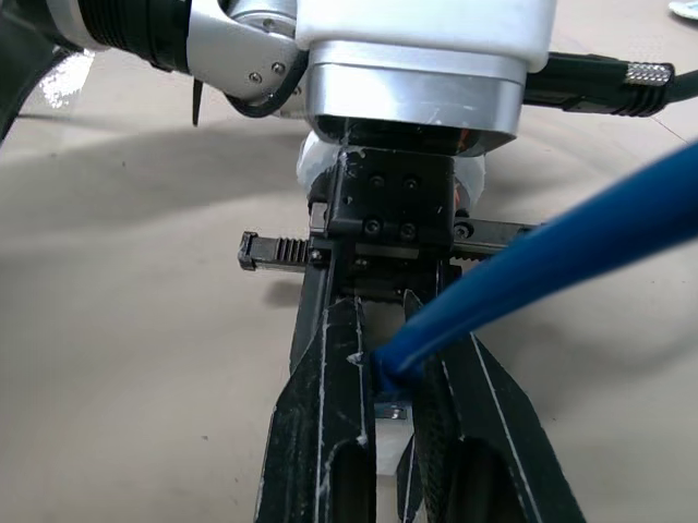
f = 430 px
pixel (x=70, y=64) z distance from camera: 29.8 centimetres
pixel (x=122, y=256) distance to camera: 17.9 centimetres
measured depth of pixel (x=176, y=25): 16.8 centimetres
depth reading for pixel (x=262, y=56): 17.6 centimetres
range to pixel (x=423, y=76): 7.9 centimetres
Distance (pixel (x=122, y=256), pixel (x=70, y=64)): 20.7 centimetres
